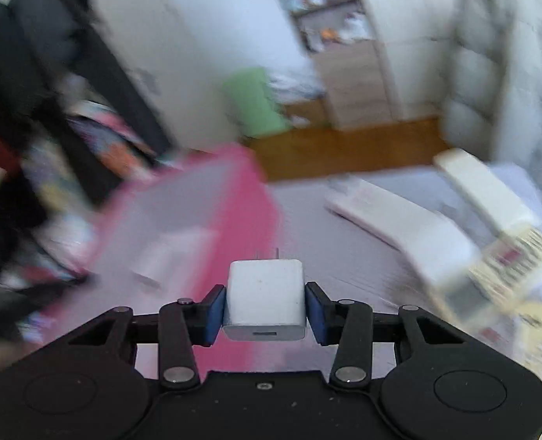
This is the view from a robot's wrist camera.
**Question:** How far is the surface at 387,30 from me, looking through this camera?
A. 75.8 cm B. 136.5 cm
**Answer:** B

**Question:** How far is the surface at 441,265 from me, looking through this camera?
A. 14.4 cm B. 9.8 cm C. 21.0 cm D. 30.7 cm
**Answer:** C

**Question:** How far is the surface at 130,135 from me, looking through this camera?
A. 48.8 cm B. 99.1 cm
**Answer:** B

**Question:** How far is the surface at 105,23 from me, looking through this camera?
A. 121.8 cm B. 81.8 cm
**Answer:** A

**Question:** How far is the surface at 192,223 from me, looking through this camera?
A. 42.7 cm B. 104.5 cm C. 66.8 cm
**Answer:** A

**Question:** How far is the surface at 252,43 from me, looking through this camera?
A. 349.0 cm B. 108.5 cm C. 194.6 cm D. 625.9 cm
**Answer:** C

